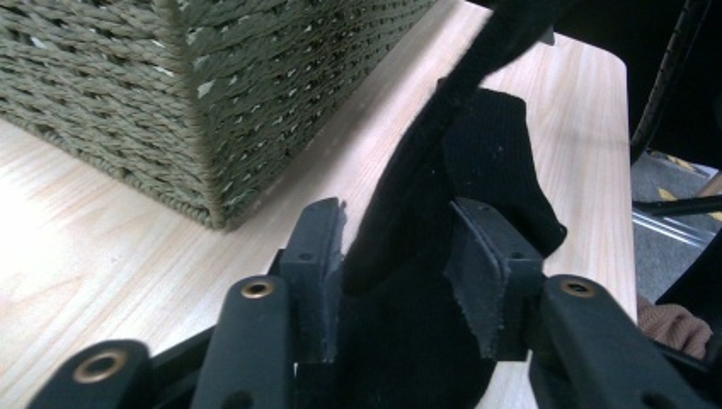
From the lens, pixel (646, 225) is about 117.2 cm away.
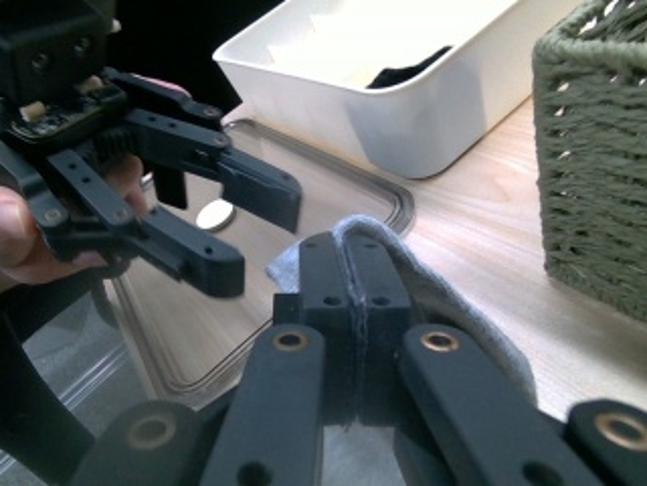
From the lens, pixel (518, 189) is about 26.5 cm away.
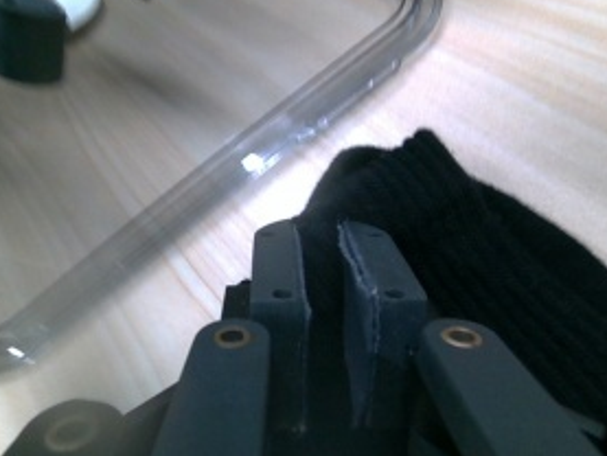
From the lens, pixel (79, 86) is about 19.8 cm away.
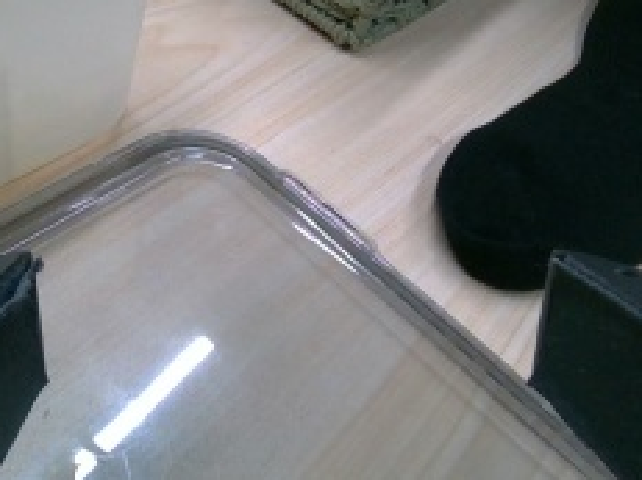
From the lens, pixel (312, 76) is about 24.6 cm away.
